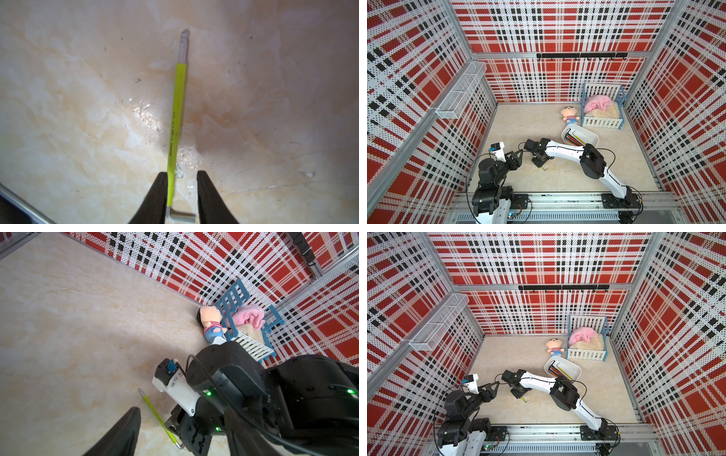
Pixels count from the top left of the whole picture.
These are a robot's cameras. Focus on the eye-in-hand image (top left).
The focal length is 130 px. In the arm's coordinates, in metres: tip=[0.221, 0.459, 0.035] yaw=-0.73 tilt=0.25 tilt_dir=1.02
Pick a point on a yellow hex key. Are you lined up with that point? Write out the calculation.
Yellow hex key: at (178, 116)
Spot straight below the gripper: (186, 165)
Offset right in the picture ≈ -0.007 m
Offset up in the picture ≈ 0.044 m
Picture right, in the arm's axes = (cos(yaw), sin(yaw)) = (cos(-0.73), sin(-0.73)) = (0.745, -0.667)
Picture up, in the arm's axes = (-sin(yaw), cos(yaw)) = (0.667, 0.745)
Move = offset right × picture right + offset up × picture up = -0.007 × (0.745, -0.667) + 0.044 × (0.667, 0.745) = (0.024, 0.037) m
Target = tip + move = (0.221, 0.459) + (0.024, 0.037) = (0.245, 0.496) m
Length of the move = √(0.024² + 0.037²) = 0.044 m
Lined up (within 0.02 m)? 0.044 ≥ 0.02, so no
